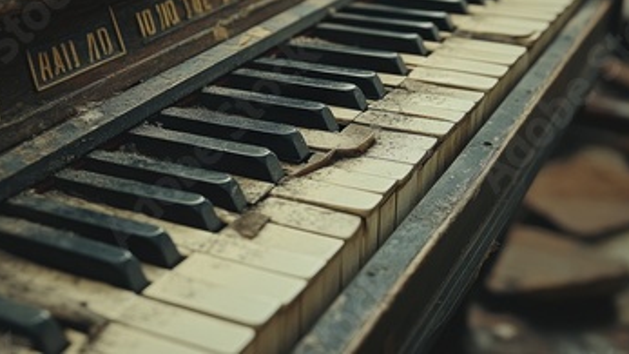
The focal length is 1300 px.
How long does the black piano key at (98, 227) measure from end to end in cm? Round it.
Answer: 8 cm.
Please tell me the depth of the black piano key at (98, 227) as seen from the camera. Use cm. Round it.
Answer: 60 cm.
